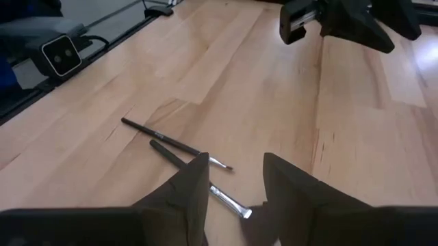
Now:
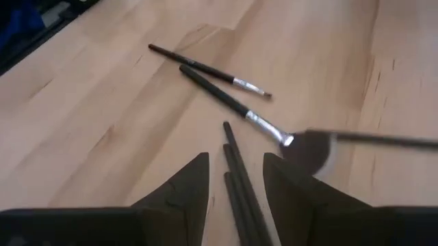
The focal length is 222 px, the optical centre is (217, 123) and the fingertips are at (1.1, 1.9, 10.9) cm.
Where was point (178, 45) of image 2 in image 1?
[149, 119]
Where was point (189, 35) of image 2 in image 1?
[159, 109]
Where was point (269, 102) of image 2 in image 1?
[230, 175]
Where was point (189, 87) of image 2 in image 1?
[157, 161]
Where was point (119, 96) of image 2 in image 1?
[89, 170]
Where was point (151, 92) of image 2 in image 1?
[121, 167]
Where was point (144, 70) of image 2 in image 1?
[116, 143]
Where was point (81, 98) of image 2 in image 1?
[49, 172]
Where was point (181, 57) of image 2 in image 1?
[151, 132]
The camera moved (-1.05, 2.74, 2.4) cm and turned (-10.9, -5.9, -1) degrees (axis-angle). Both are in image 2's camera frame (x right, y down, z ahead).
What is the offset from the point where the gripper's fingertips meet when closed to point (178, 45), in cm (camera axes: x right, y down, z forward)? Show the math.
In image 1: (149, 119)
Lens distortion: small
With the camera's turn undone = (149, 119) rotated by (10.9, 5.9, 1) degrees = (173, 76)
Shift in y = 76 − 45 = 31 px
Pixels from centre = 76 − 123 = -47 px
Depth = (focal length × move down − pixels from centre × move ahead) / shift = (222 × 2.74 − (-47) × 2.4) / 31 = (608.28 − (-112.8)) / 31 = 721.08 / 31 = 23.3 cm
Right of the camera = (x − centre x) × depth / focal length = (178 − 217) × 23.3 / 222 = -4.1 cm
Down from the camera = (y − centre y) × depth / focal length = (45 − 123) × 23.3 / 222 = -8.2 cm
Offset = (right, down, depth) − fingertips = (-4.1, -8.2, 23.3) − (1.1, 1.9, 10.9) = (-5.2, -10.1, 12.4) cm
Would closing now pinch that exact spot? no
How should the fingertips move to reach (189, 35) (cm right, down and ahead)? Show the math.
In image 1: (159, 109)
Lens distortion: small
With the camera's turn undone = (159, 109) rotated by (10.9, 5.9, 1) degrees = (182, 65)
Shift in y = 65 − 35 = 30 px
Pixels from centre = 65 − 123 = -58 px
Depth = (focal length × move down − pixels from centre × move ahead) / shift = (222 × 2.74 − (-58) × 2.4) / 30 = (608.28 − (-139.2)) / 30 = 747.48 / 30 = 24.9 cm
Right of the camera = (x − centre x) × depth / focal length = (189 − 217) × 24.9 / 222 = -3.1 cm
Down from the camera = (y − centre y) × depth / focal length = (35 − 123) × 24.9 / 222 = -9.9 cm
Offset = (right, down, depth) − fingertips = (-3.1, -9.9, 24.9) − (1.1, 1.9, 10.9) = (-4.2, -11.8, 14.0) cm
Would closing now pinch that exact spot? no
